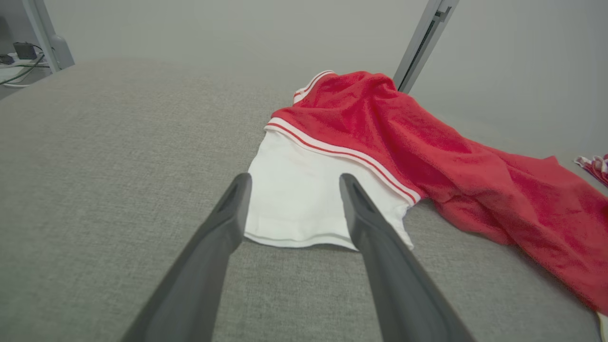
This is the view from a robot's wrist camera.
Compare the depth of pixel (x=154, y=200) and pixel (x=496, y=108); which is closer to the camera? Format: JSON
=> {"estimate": "pixel (x=154, y=200)"}
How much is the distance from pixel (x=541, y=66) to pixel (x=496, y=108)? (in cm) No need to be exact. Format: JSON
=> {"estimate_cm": 15}
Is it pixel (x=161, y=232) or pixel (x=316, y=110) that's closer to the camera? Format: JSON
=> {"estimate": "pixel (x=161, y=232)"}
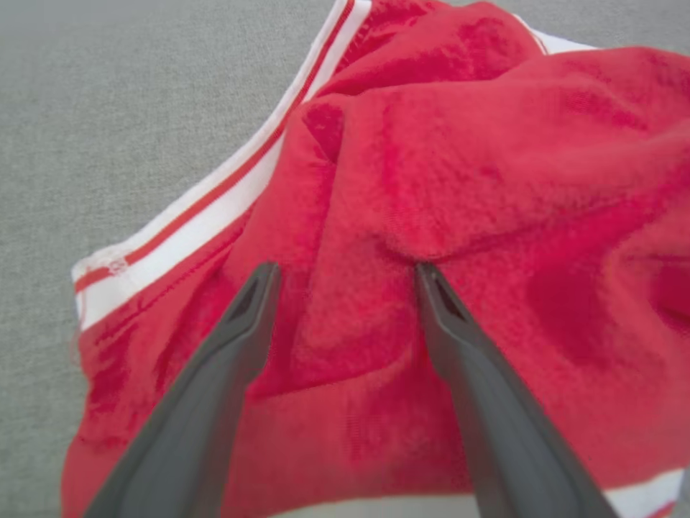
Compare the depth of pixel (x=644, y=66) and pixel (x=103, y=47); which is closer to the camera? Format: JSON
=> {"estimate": "pixel (x=644, y=66)"}
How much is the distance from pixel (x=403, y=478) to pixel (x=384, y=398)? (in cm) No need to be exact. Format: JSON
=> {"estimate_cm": 2}
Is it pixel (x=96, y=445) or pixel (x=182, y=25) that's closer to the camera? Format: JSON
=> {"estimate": "pixel (x=96, y=445)"}
